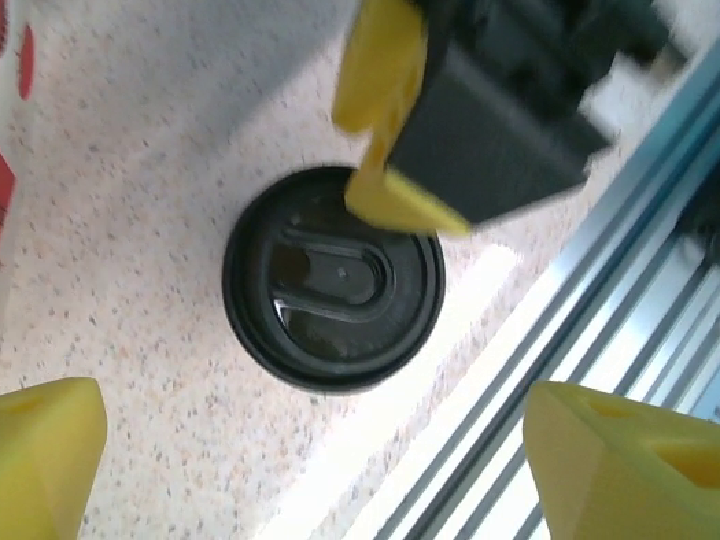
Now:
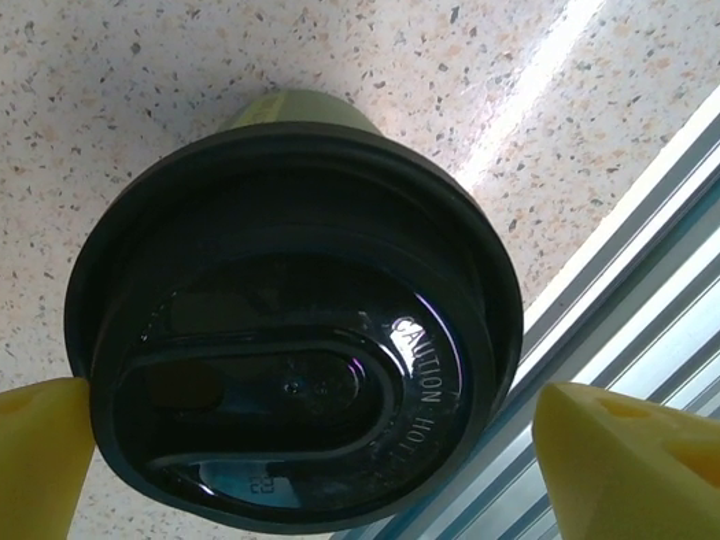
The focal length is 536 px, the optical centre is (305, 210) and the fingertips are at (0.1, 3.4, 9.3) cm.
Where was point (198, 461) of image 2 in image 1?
[286, 304]
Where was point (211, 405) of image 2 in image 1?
[301, 280]
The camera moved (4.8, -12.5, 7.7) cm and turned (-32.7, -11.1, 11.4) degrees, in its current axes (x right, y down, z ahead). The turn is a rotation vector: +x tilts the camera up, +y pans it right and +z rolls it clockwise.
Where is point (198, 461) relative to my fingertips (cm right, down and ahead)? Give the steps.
Same point in image 1: (286, 304)
Lens distortion: small
Corrected for the turn = (286, 304) rotated by (32.7, 11.1, -11.4) degrees = (383, -24)
Disparity in y = -24 − 461 = -485 px
Pixels from centre = -24 − 210 = -234 px
Depth = (focal length × move down − pixels from centre × move ahead) ÷ disparity = (536 × (-12.5) − (-234) × 7.7) ÷ (-485) = (-6700 − (-1801.8)) ÷ (-485) = -4898.2 ÷ (-485) = 10.1 cm
Right of the camera = (x − centre x) × depth ÷ focal length = (198 − 305) × 10.1 ÷ 536 = -2.0 cm
Down from the camera = (y − centre y) × depth ÷ focal length = (461 − 210) × 10.1 ÷ 536 = 4.7 cm
From the fingertips = (right, down, depth) − fingertips = (-2.0, 4.7, 10.1) − (0.1, 3.4, 9.3) = (-2.1, 1.3, 0.8) cm
Would the fingertips close on that exact spot? maybe
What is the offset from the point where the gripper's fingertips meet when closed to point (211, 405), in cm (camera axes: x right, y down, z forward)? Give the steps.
Same point in image 1: (301, 280)
Lens distortion: small
Corrected for the turn = (301, 280) rotated by (32.7, 11.1, -11.4) degrees = (395, -56)
Disparity in y = -56 − 405 = -461 px
Pixels from centre = -56 − 210 = -266 px
Depth = (focal length × move down − pixels from centre × move ahead) ÷ disparity = (536 × (-12.5) − (-266) × 7.7) ÷ (-461) = (-6700 − (-2048.2)) ÷ (-461) = -4651.8 ÷ (-461) = 10.1 cm
Right of the camera = (x − centre x) × depth ÷ focal length = (211 − 305) × 10.1 ÷ 536 = -1.8 cm
Down from the camera = (y − centre y) × depth ÷ focal length = (405 − 210) × 10.1 ÷ 536 = 3.7 cm
From the fingertips = (right, down, depth) − fingertips = (-1.8, 3.7, 10.1) − (0.1, 3.4, 9.3) = (-1.9, 0.3, 0.8) cm
Would the fingertips close on that exact spot? maybe
